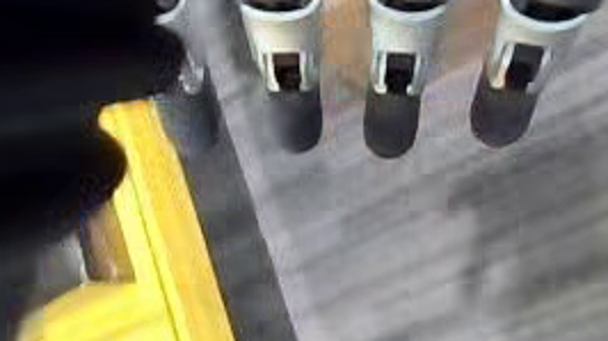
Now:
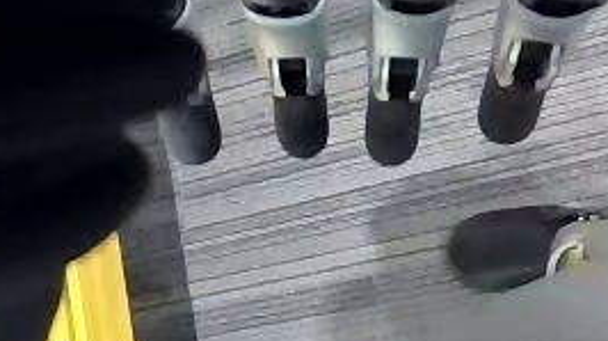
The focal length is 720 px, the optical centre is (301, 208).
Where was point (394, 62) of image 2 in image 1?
on the gripper
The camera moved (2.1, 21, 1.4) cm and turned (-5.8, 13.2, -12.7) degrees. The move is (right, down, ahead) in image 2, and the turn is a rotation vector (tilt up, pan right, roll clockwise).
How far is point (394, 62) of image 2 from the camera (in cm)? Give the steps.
In image 1: it moves with the camera, so can't triangulate
Estimated depth ≈ 17.7 cm
